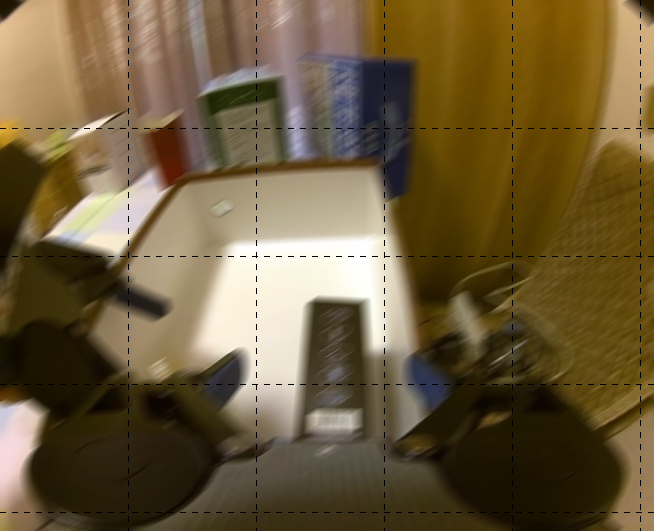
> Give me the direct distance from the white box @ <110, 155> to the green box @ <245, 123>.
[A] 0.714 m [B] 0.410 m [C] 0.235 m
B
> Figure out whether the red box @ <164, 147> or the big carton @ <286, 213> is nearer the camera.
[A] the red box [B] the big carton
B
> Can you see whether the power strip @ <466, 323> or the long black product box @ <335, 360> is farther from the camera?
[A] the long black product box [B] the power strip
B
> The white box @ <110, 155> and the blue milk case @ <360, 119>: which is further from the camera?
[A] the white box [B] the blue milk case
A
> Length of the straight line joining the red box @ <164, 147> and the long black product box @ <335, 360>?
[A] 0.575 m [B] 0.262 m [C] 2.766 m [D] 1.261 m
A
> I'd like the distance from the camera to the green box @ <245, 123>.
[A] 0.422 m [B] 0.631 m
A
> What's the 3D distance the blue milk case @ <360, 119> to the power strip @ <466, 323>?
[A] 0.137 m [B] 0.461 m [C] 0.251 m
B
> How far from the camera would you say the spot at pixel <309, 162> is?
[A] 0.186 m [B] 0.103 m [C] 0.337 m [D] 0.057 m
C
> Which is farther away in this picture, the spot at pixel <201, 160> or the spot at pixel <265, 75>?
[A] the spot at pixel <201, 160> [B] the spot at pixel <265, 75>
A
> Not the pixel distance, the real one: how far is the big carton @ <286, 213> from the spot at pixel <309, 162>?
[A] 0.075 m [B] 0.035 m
A
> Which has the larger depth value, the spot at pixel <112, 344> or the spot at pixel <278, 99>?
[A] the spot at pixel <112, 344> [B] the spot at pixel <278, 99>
B
